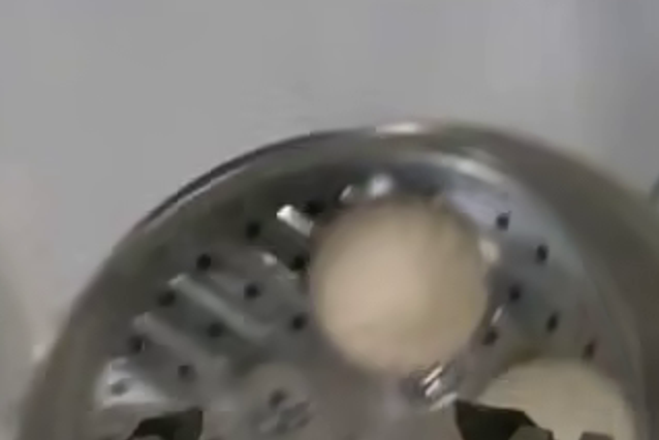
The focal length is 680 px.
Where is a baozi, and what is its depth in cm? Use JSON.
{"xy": [395, 284], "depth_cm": 25.9}
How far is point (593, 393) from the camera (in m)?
0.295
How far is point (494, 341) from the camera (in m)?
0.316
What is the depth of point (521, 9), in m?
0.442
